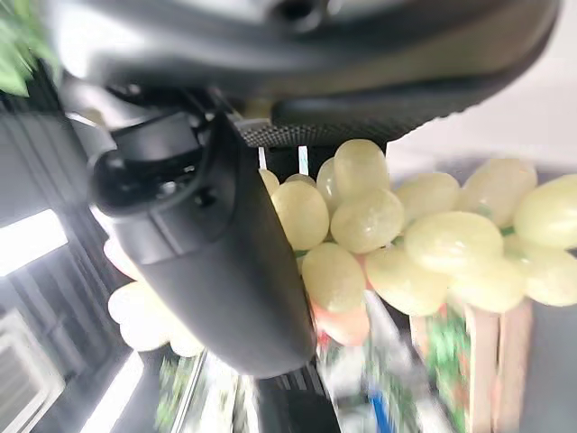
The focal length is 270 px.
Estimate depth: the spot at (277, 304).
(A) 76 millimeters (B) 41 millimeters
(A)
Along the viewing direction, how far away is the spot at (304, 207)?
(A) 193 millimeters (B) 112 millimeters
(B)
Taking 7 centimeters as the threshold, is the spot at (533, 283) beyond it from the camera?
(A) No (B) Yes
(B)
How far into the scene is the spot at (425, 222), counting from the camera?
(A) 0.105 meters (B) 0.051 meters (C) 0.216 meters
(A)
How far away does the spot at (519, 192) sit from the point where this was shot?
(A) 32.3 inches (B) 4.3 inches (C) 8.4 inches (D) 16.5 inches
(B)
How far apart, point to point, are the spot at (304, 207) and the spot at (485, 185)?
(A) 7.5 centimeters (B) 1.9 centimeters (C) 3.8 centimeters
(A)
